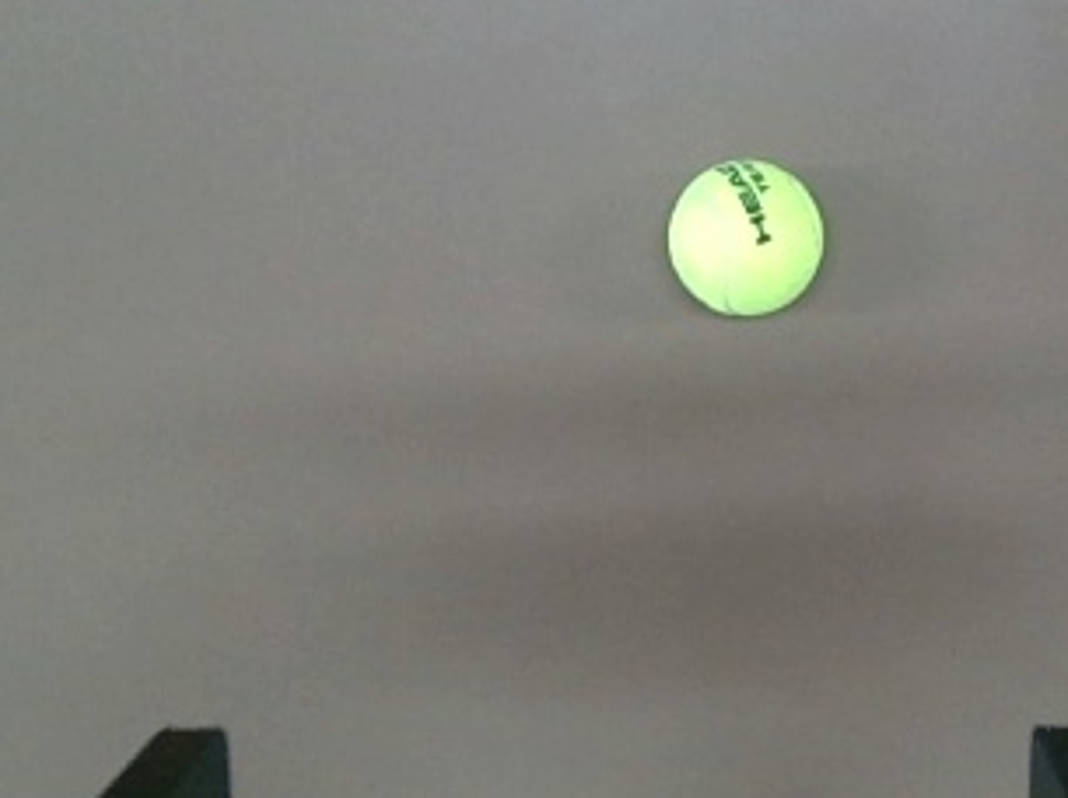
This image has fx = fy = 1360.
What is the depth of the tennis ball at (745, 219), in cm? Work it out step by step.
Actual span ≈ 6.4 cm
Endpoints: (745, 162), (745, 316)
Span in the image = 316 - 162 = 154 px
Distance = focal length × actual span / span in the image = 1360 × 6.4 / 154 = 56.5 cm
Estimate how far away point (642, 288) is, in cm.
61.9
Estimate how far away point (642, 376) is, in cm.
62.5
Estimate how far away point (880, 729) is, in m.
0.647
